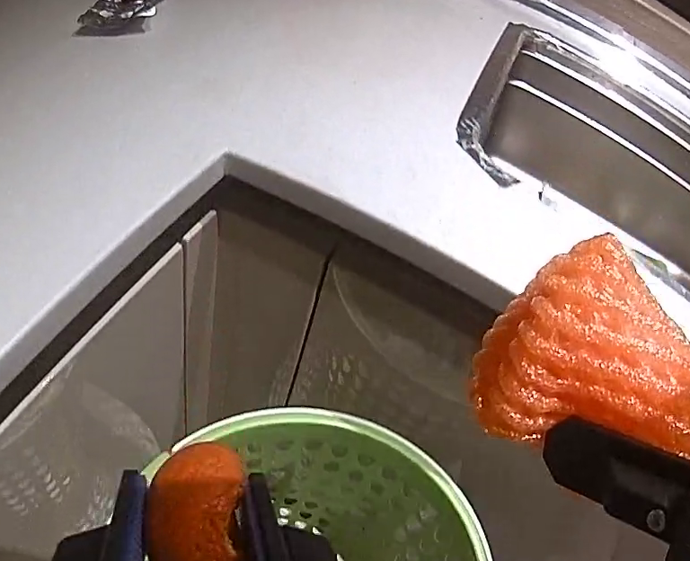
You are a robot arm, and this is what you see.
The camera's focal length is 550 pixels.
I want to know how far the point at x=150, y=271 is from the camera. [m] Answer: 0.309 metres or so.
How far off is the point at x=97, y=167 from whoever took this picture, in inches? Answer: About 11.0 inches.
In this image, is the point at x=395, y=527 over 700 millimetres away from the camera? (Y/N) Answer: N
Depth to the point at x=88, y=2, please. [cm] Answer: Looks like 45.4 centimetres.
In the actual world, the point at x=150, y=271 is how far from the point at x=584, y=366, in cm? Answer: Close to 25.4 centimetres.
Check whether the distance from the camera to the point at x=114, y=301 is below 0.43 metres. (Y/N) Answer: Y
